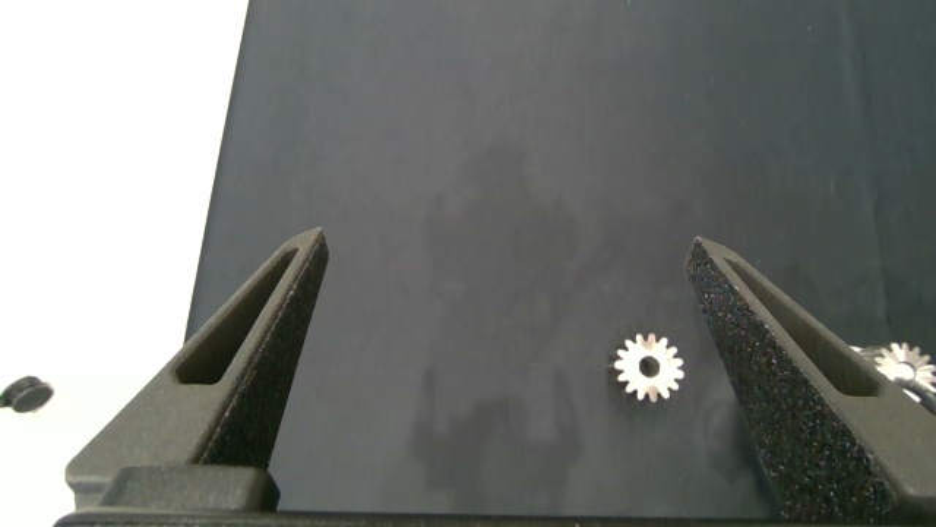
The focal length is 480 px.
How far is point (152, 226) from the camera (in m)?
0.449
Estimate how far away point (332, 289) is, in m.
0.423
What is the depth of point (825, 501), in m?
0.076
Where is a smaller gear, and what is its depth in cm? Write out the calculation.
Pixel: (648, 365)
Endpoints: (626, 341), (669, 391)
Apparent span = sqrt((669 - 626)^2 + (391 - 341)^2) = 66 px
Physical span: about 5.1 cm
Distance = focal length * physical span / apparent span = 480 * 5.1 / 66 = 37.1 cm
